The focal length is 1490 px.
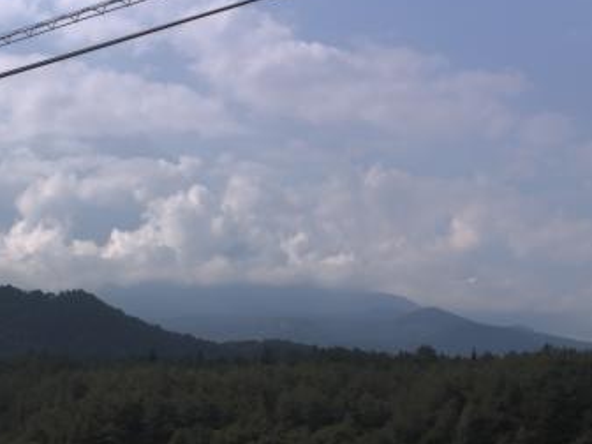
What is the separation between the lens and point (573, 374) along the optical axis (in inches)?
3183

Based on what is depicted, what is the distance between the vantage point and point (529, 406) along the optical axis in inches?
3165

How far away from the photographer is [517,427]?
260 ft

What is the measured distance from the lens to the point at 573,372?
8123 centimetres

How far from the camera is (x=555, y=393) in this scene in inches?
3115
